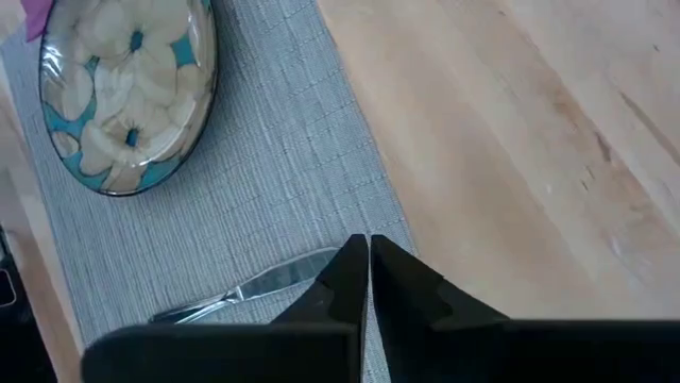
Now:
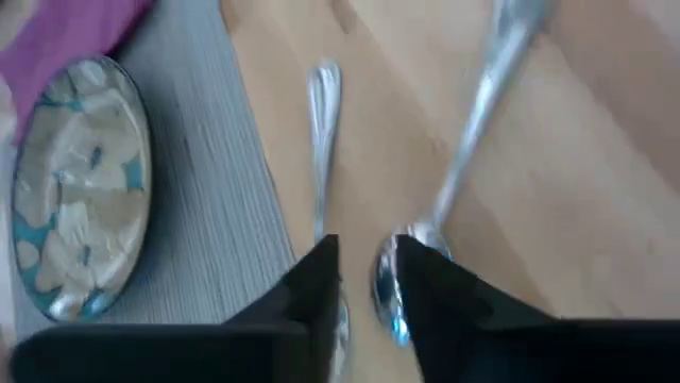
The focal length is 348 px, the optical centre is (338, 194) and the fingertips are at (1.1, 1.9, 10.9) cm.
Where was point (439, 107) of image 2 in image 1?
out of view
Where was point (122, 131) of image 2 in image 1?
[169, 8]
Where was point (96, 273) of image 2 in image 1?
[147, 150]
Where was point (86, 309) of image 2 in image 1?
[146, 179]
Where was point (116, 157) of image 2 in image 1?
[161, 37]
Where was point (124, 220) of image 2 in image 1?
[176, 96]
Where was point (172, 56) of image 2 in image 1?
out of view
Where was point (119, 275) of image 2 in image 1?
[177, 144]
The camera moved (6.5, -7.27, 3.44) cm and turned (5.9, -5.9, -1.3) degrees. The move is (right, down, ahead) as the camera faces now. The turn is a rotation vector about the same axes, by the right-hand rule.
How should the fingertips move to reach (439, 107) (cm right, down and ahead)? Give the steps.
Same point in image 1: out of view, so can't triangulate
Depth ≈ 16.9 cm
Right of the camera = (x − centre x) × depth / focal length = (439 − 338) × 16.9 / 348 = 4.9 cm
Down from the camera = (y − centre y) × depth / focal length = (107 − 194) × 16.9 / 348 = -4.2 cm
Offset = (right, down, depth) − fingertips = (4.9, -4.2, 16.9) − (1.1, 1.9, 10.9) = (3.8, -6.1, 6.0) cm
Is that point where the fingertips would close? no
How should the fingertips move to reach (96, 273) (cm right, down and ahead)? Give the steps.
Same point in image 1: (147, 150)
Lens distortion: small
Corrected for the turn = (147, 150) rotated by (-5.9, 5.9, 1.3) degrees = (193, 184)
Shift in x = 193 − 96 = 97 px
Pixels from centre = 193 − 338 = -145 px
Depth = (focal length × move right − pixels from centre × move ahead) / shift = (348 × 6.5 − (-145) × 3.44) / 97 = (2262 − (-498.8)) / 97 = 2760.8 / 97 = 28.5 cm
Right of the camera ≈ -20.1 cm
Down from the camera ≈ 6.6 cm
Offset = (right, down, depth) − fingertips = (-20.1, 6.6, 28.5) − (1.1, 1.9, 10.9) = (-21.2, 4.7, 17.6) cm
Is that point where the fingertips would close? no
